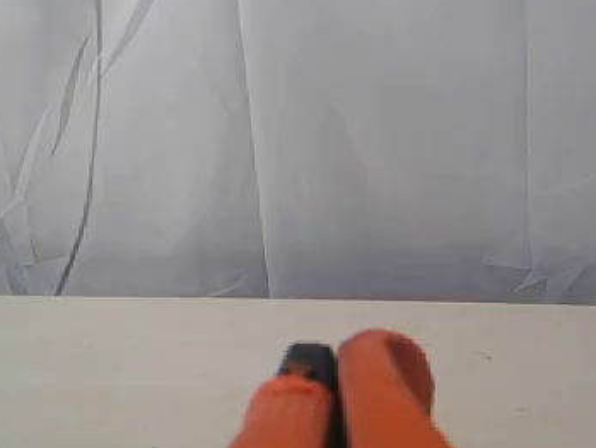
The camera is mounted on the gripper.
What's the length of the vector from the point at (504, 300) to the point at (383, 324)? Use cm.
17.4 cm.

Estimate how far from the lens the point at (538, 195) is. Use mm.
749 mm.

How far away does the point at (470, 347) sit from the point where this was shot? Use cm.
62.9 cm.

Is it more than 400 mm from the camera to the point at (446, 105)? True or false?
True.

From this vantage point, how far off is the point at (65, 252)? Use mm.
921 mm.

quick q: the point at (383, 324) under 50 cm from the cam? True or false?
False.

